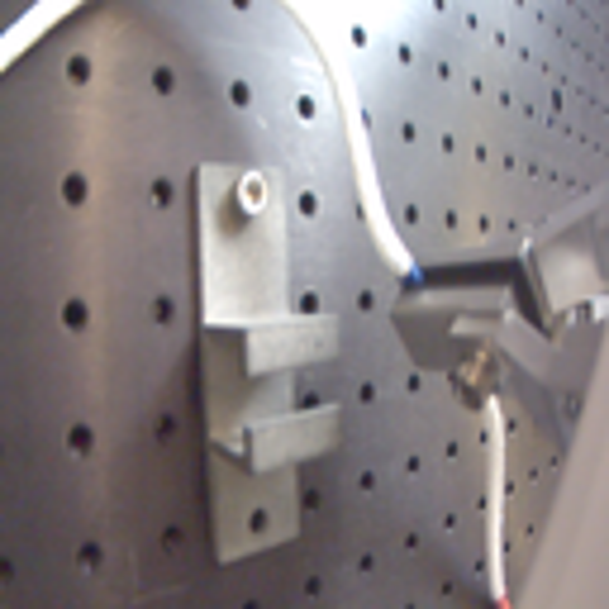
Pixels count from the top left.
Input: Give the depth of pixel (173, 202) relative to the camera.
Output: Pixel (173, 202) sits about 13.6 cm away.
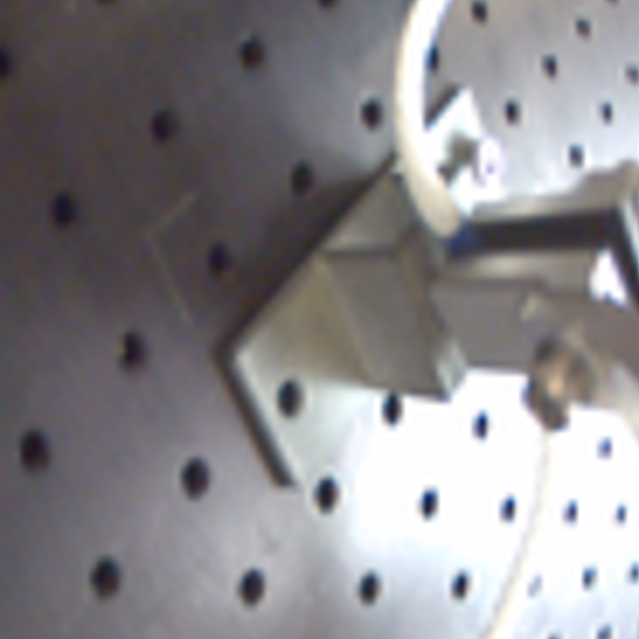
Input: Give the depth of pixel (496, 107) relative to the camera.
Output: Pixel (496, 107) sits about 20.4 cm away.
